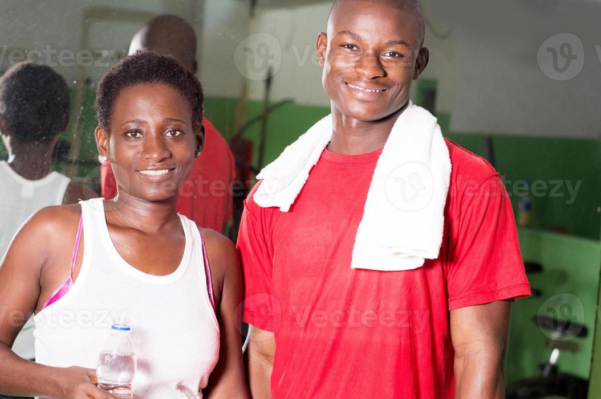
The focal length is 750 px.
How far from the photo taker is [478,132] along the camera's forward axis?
313 centimetres

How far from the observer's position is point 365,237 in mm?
1683

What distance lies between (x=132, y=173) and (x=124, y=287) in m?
0.27

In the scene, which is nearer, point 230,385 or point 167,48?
point 230,385

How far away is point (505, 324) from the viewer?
67.7 inches

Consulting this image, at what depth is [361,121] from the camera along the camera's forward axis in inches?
72.3

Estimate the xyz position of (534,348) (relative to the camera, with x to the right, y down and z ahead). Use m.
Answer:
(0.99, 0.63, 3.18)

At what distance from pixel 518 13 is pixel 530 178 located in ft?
2.26

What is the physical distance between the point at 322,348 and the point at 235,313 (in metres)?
0.25

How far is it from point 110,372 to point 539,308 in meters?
2.15

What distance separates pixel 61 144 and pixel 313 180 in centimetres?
136

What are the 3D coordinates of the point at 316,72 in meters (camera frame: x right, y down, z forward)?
(0.06, -0.50, 2.96)

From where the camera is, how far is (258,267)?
1.92m

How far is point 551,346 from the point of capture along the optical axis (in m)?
3.18

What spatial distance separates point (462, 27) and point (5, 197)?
1908 mm

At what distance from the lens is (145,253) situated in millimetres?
1707

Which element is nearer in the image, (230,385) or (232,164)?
(230,385)

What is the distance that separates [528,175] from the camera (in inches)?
125

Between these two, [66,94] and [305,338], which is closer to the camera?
[305,338]

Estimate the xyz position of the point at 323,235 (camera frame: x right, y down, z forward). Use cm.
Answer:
(5, 8, 177)

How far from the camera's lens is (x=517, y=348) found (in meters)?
3.17
